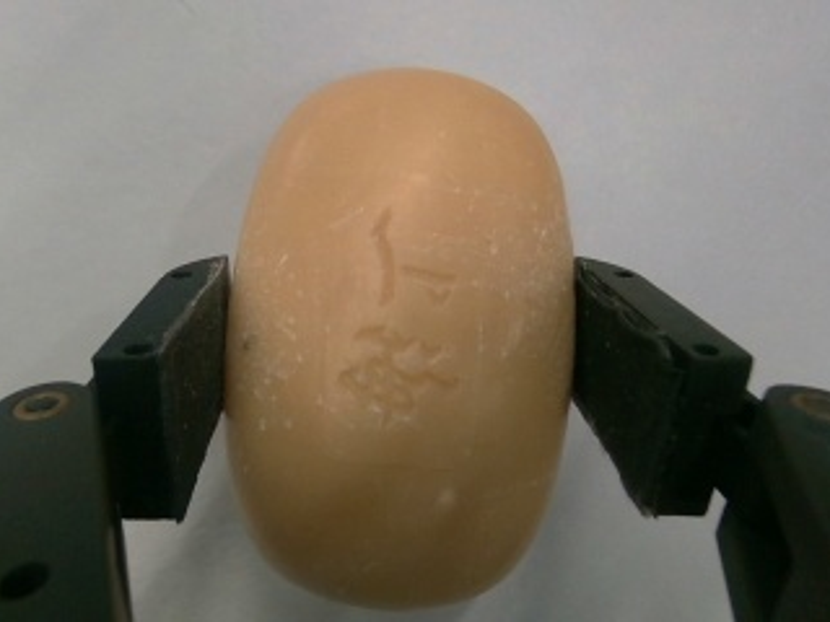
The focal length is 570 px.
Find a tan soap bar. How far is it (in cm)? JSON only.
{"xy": [400, 330], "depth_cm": 8.2}
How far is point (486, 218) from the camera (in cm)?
8.7
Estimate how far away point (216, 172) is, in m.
0.129
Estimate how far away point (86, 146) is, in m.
0.130
